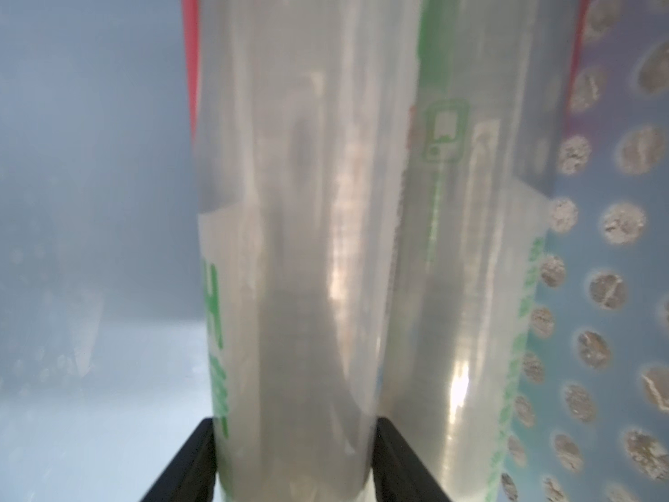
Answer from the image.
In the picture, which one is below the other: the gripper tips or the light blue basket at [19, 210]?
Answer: In the picture, the gripper tips are below the light blue basket at [19, 210].
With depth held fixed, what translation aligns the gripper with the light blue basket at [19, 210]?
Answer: In the wrist camera view, aligning the jaws with the light blue basket at [19, 210] takes a move of 10.6 centimeters left and 5.5 centimeters up.
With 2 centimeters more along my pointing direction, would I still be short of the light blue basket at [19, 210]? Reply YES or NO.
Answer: YES.
